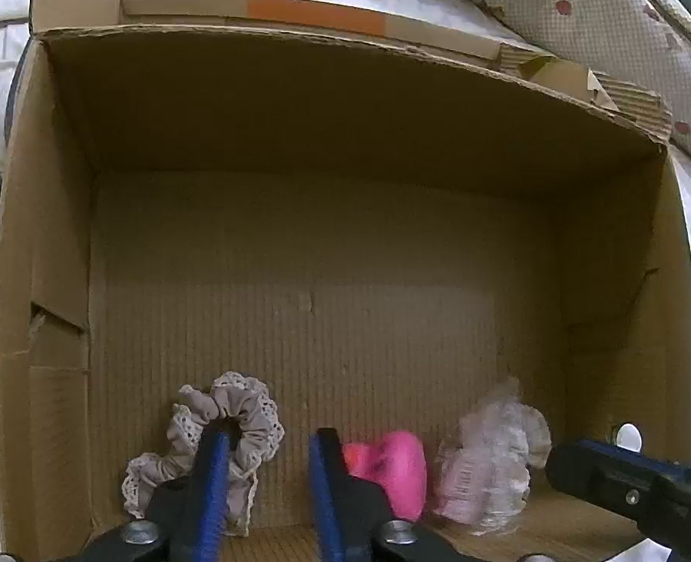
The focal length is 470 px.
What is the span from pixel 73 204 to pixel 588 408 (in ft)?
0.948

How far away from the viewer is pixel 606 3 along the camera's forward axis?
47.4 cm

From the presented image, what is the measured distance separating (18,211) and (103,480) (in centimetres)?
13.0

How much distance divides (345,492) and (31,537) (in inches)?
3.64

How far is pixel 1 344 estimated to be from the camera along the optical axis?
9.5cm

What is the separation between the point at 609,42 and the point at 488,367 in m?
0.534

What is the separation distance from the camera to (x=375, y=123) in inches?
7.55

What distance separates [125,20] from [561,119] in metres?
0.263

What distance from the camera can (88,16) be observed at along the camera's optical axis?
0.557ft

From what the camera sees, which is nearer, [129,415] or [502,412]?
[129,415]

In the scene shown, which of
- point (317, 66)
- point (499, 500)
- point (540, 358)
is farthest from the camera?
point (540, 358)

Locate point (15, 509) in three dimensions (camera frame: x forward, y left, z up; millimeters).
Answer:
(90, 84, -59)

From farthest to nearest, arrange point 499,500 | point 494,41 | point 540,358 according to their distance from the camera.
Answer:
point 494,41 → point 540,358 → point 499,500

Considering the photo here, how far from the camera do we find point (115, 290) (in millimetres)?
198

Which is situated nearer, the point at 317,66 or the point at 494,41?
the point at 317,66

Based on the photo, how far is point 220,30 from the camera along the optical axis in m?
0.128

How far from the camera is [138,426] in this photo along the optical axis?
187mm

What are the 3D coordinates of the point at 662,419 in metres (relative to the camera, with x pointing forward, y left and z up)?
(0.199, -0.169, -0.066)

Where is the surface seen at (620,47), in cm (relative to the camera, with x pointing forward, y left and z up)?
(50.3, -38.3, 31.5)

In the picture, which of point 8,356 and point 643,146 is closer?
point 8,356

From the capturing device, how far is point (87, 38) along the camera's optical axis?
0.115m

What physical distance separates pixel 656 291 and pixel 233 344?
21.7 centimetres

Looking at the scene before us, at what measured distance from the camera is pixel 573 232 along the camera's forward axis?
272mm
